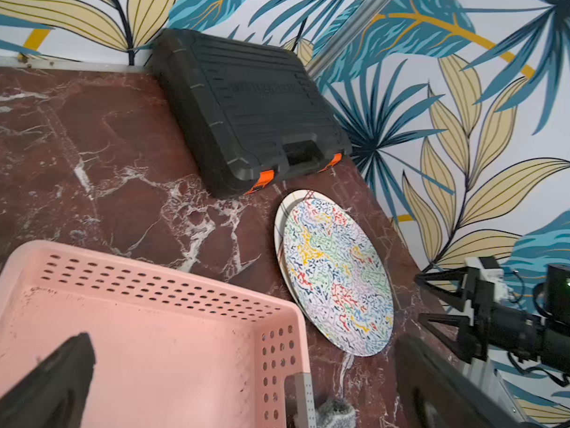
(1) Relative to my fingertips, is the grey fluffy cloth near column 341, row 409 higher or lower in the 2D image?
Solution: Lower
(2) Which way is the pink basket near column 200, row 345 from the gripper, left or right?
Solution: Left
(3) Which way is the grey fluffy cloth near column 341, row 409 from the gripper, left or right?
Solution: Right
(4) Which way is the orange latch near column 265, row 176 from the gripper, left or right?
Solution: Right
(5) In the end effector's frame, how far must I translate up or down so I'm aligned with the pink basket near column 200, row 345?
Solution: 247 mm down
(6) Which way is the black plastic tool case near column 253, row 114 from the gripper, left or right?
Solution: Right
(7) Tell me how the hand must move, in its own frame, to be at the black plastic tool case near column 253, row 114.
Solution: 20 mm right, then 73 mm down, then 443 mm forward
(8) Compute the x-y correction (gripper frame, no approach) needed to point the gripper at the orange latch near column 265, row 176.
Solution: 37 mm right, then 142 mm down
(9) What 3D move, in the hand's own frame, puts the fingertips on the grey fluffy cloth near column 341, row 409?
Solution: 128 mm right, then 353 mm down, then 168 mm forward
